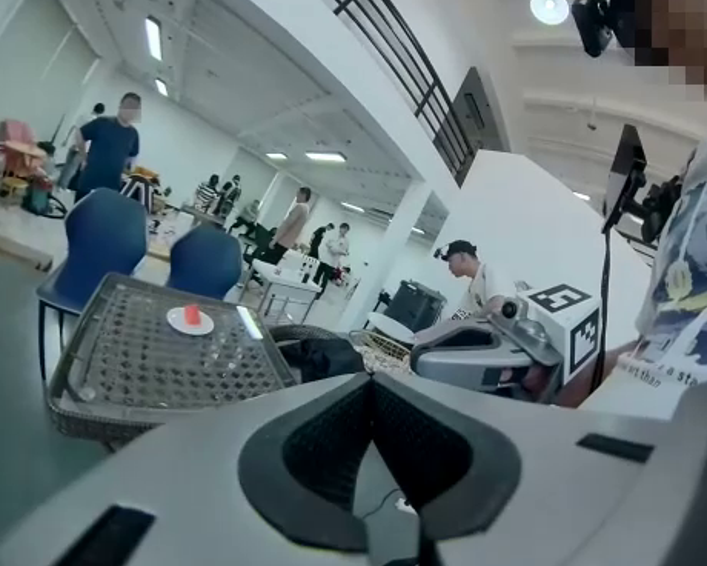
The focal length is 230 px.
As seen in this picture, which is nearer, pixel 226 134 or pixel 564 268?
pixel 564 268

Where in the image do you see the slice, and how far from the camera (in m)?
(191, 317), 0.690 m

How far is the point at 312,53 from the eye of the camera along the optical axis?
54.01 inches

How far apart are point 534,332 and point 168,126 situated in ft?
24.025

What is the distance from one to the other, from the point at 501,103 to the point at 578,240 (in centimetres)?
301.8

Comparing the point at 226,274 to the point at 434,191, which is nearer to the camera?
the point at 226,274

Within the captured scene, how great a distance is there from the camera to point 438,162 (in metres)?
2.853

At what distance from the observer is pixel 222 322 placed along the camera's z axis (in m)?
0.839

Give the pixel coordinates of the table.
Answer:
(134, 369)

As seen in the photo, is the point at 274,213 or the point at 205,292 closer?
the point at 205,292

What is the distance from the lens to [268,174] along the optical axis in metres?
6.365

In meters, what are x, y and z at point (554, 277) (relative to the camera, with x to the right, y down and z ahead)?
(2.750, -0.010, 2.577)

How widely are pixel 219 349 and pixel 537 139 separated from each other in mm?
7189

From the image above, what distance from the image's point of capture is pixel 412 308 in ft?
9.238

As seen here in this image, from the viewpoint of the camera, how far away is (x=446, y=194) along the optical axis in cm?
328.9

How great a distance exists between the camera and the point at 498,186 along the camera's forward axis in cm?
306.6

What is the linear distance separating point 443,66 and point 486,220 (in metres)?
2.425

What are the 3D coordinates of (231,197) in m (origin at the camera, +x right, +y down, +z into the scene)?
(-3.176, -2.133, 5.395)

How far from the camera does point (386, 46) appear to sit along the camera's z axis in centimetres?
177.9
